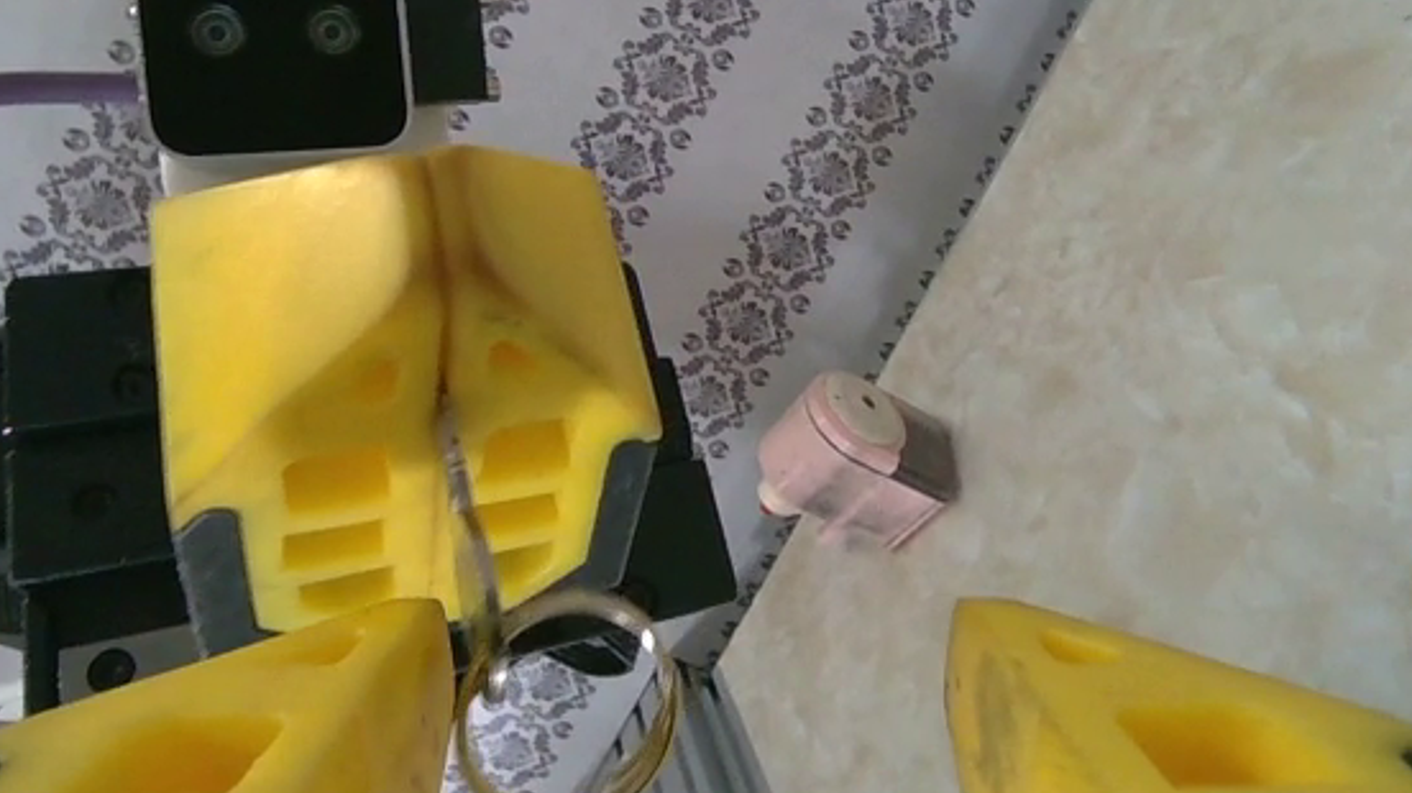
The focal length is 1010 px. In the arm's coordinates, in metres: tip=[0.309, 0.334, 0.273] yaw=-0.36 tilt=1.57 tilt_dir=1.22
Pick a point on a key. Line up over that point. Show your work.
Key: at (461, 515)
Spot straight below the gripper: below the picture
Offset right in the picture: about -0.012 m
Offset up in the picture: about 0.017 m
Picture right, in the arm's axes = (cos(yaw), sin(yaw)) = (cos(-0.36), sin(-0.36)) = (0.936, -0.352)
Picture up, in the arm's axes = (-sin(yaw), cos(yaw)) = (0.352, 0.936)
Move = offset right * picture right + offset up * picture up = -0.012 * (0.936, -0.352) + 0.017 * (0.352, 0.936) = (-0.005, 0.020) m
Goal = tip + move = (0.309, 0.334) + (-0.005, 0.020) = (0.304, 0.354) m
Distance to move = sqrt((-0.005)^2 + 0.020^2) = 0.021 m
Lined up to begin with (within 0.02 m)? 0.021 >= 0.02, so no
